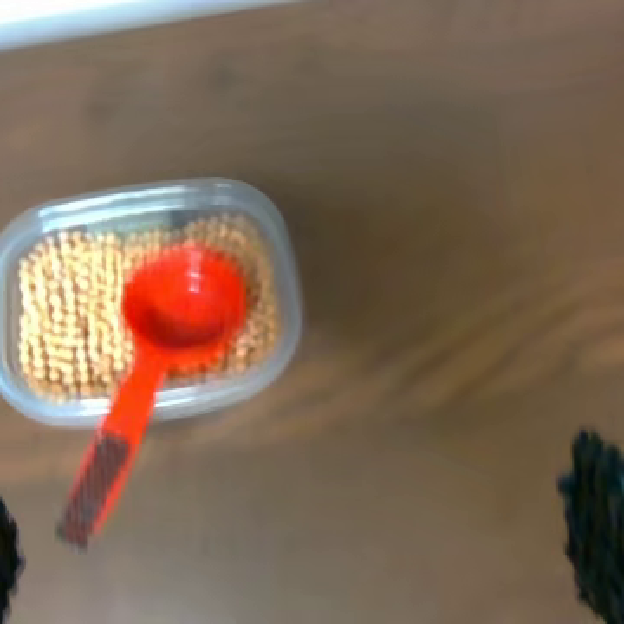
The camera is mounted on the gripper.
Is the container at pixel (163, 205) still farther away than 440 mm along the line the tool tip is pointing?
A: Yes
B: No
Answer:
B
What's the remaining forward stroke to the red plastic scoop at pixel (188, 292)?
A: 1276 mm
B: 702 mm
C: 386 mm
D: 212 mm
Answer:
D
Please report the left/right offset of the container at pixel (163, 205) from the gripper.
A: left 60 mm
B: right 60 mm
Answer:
A
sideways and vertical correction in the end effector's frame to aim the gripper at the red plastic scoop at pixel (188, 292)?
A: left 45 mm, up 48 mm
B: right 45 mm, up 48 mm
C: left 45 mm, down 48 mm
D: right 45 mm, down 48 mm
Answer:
C
